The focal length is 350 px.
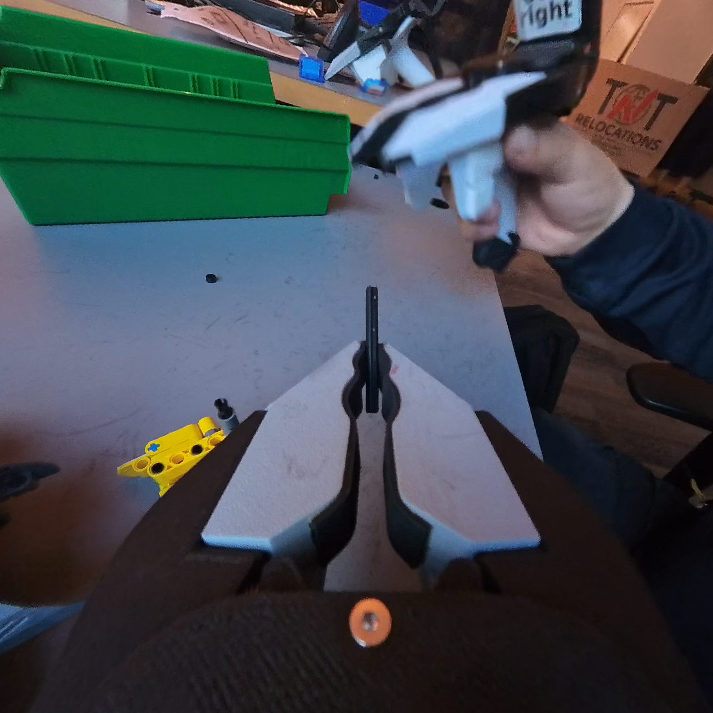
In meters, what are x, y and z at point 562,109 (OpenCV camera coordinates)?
(0.116, -0.137, 0.199)

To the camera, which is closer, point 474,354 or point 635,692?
point 635,692

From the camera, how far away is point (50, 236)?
0.970 ft

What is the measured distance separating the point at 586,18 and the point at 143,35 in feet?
1.41

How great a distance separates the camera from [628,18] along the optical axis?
171.83 inches

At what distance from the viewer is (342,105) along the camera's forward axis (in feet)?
1.76

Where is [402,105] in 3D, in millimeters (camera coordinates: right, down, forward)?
(26, -133, 195)

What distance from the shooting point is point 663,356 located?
30.7 centimetres

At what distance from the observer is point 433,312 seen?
0.33 meters

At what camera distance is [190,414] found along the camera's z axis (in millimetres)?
203

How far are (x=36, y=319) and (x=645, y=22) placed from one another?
6.27 meters

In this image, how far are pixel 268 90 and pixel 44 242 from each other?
34.3 cm

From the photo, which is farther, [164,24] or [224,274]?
[164,24]

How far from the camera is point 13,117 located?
0.823 ft

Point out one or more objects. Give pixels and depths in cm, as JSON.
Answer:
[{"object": "green bin", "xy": [159, 140], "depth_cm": 29.7}, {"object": "yellow holed brick assembly", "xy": [174, 455], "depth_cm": 15.7}, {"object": "chair armrest", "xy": [702, 403], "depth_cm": 36.8}, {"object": "grey table", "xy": [92, 321], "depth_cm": 24.1}, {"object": "thin black rod", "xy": [372, 318], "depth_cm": 12.4}]

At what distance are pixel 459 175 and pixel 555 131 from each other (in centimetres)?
6.8

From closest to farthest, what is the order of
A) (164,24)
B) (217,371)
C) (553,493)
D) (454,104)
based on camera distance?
1. (553,493)
2. (454,104)
3. (217,371)
4. (164,24)

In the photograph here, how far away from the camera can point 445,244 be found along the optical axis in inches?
17.22
